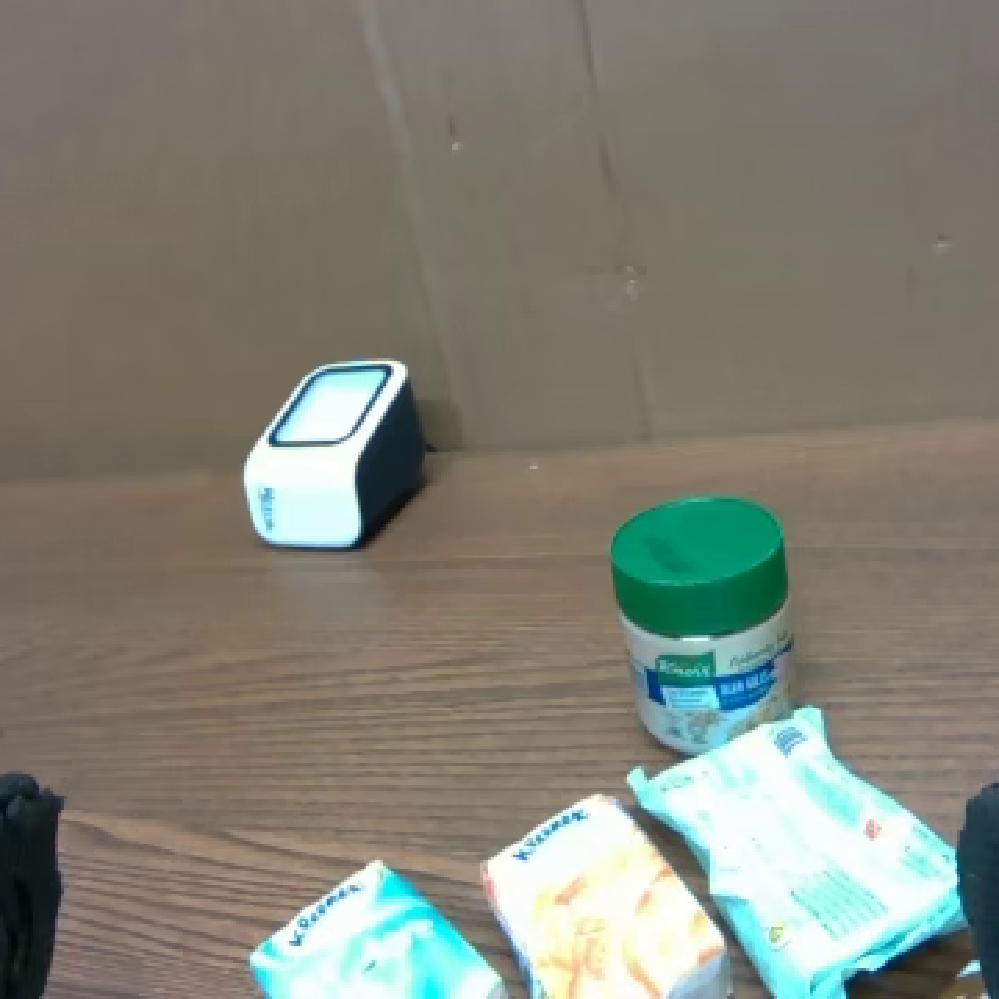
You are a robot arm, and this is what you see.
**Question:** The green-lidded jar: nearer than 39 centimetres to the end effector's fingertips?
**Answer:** yes

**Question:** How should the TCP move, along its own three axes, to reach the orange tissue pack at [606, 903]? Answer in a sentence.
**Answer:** Move the gripper 2.2 centimetres right, 15.3 centimetres down and 12.3 centimetres forward.

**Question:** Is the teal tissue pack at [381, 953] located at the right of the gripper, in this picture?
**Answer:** no

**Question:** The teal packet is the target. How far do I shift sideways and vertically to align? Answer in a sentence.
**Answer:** Shift 8.0 centimetres right and 14.0 centimetres down.

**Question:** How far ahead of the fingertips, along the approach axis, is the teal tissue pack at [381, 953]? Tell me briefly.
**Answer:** Something like 11.3 centimetres.

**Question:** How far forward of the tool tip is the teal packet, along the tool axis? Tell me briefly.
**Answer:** The teal packet: 13.2 centimetres.

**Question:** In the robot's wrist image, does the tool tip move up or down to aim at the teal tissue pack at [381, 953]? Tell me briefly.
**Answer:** Down, in its own frame.

